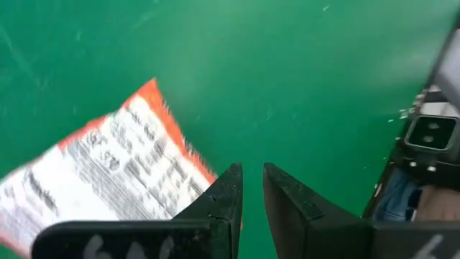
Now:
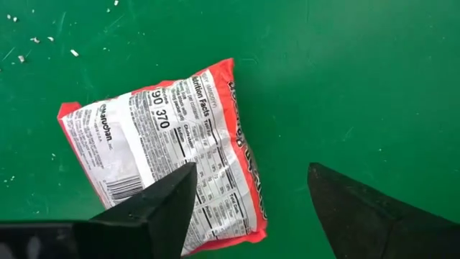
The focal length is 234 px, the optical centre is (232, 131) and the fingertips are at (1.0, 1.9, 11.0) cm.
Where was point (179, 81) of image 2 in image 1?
[111, 115]
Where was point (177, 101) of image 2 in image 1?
[118, 136]
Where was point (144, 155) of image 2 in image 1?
[104, 204]
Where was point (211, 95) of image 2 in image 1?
[149, 118]
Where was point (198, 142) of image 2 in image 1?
[154, 168]
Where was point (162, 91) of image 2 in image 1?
[98, 131]
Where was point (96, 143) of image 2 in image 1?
[37, 220]
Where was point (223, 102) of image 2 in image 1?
[163, 120]
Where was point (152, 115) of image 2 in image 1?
[95, 161]
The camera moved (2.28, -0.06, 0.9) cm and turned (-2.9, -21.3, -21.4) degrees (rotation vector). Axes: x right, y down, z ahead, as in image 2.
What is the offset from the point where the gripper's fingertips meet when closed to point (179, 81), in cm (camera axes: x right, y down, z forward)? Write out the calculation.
Match in image 1: (111, 115)
Lens distortion: small
Without the rotation = (111, 115) rotated by (2.9, 21.3, 21.4) degrees = (219, 82)
Shift in x = 219 − 179 = 40 px
Pixels from centre = 219 − 232 = -13 px
Depth = (focal length × move right − pixels from centre × move ahead) / shift = (234 × 2.28 − (-13) × 0.9) / 40 = (533.52 − (-11.7)) / 40 = 545.22 / 40 = 13.6 cm
Right of the camera = (x − centre x) × depth / focal length = (179 − 232) × 13.6 / 234 = -3.1 cm
Down from the camera = (y − centre y) × depth / focal length = (81 − 131) × 13.6 / 234 = -2.9 cm
Offset = (right, down, depth) − fingertips = (-3.1, -2.9, 13.6) − (1.0, 1.9, 11.0) = (-4.1, -4.8, 2.6) cm
Between the fingers? no
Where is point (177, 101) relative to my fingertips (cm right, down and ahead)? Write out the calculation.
Match in image 1: (118, 136)
Lens distortion: small
Without the rotation = (118, 136) rotated by (2.9, 21.3, 21.4) degrees = (218, 102)
Shift in x = 218 − 177 = 41 px
Pixels from centre = 218 − 232 = -14 px
Depth = (focal length × move right − pixels from centre × move ahead) / shift = (234 × 2.28 − (-14) × 0.9) / 41 = (533.52 − (-12.6)) / 41 = 546.12 / 41 = 13.3 cm
Right of the camera = (x − centre x) × depth / focal length = (177 − 232) × 13.3 / 234 = -3.1 cm
Down from the camera = (y − centre y) × depth / focal length = (101 − 131) × 13.3 / 234 = -1.7 cm
Offset = (right, down, depth) − fingertips = (-3.1, -1.7, 13.3) − (1.0, 1.9, 11.0) = (-4.1, -3.6, 2.3) cm
Between the fingers? no
